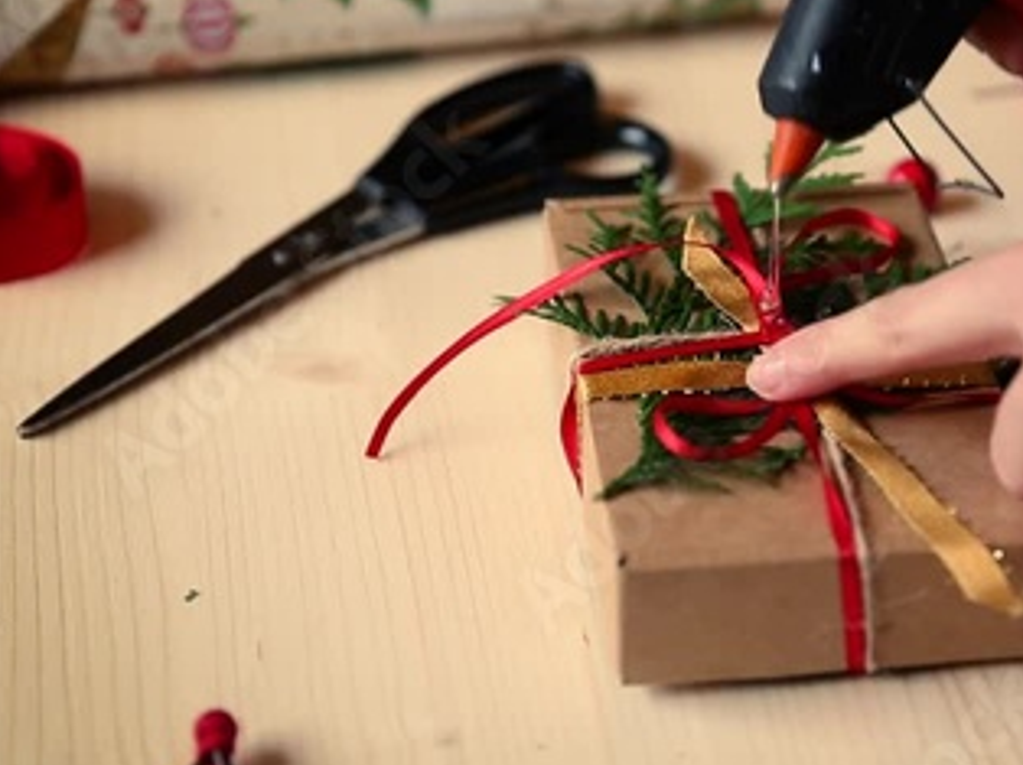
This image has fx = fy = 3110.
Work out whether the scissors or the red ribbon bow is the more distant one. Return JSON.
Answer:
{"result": "scissors"}
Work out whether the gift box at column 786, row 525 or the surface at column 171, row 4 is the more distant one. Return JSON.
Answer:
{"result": "surface at column 171, row 4"}
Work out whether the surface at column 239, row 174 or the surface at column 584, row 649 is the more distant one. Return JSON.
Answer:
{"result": "surface at column 239, row 174"}
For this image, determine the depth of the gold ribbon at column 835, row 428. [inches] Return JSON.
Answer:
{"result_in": 28.2}
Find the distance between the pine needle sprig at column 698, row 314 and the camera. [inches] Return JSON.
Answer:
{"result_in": 29.6}
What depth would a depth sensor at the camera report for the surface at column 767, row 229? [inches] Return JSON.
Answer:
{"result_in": 30.9}
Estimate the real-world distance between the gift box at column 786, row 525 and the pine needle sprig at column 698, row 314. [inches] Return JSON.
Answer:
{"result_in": 3.1}
